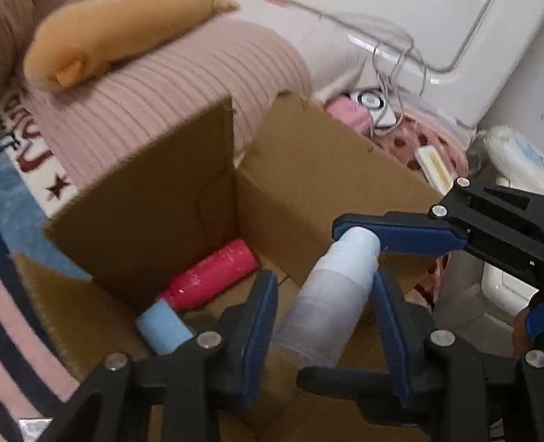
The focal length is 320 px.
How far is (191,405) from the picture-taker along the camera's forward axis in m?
0.061

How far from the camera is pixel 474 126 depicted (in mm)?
457

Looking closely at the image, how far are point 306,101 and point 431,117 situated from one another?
0.352 meters

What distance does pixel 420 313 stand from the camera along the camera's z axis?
0.298 feet

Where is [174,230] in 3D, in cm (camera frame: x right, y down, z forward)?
(-7.2, 0.7, 22.8)

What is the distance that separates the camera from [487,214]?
0.442 ft

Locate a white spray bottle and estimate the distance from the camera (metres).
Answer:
(327,302), 0.111 metres

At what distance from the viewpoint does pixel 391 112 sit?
448 mm

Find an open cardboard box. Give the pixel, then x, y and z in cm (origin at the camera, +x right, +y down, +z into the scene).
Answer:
(200, 165), at (-4.6, -3.5, 20.3)

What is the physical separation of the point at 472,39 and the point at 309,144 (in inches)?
15.28

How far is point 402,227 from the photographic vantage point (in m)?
0.131

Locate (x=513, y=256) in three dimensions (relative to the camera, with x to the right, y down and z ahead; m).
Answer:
(0.105, 0.018, 0.113)

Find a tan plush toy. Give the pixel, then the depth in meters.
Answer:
(127, 7), 0.313 meters

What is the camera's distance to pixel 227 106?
180 mm

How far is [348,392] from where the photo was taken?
91mm

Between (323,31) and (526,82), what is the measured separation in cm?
41.5

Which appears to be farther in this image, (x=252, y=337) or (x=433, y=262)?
(x=433, y=262)

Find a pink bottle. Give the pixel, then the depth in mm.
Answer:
(214, 273), 282 mm

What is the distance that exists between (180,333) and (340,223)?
135mm

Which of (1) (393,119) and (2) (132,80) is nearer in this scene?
(2) (132,80)

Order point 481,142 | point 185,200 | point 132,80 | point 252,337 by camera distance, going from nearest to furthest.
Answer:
1. point 252,337
2. point 185,200
3. point 132,80
4. point 481,142
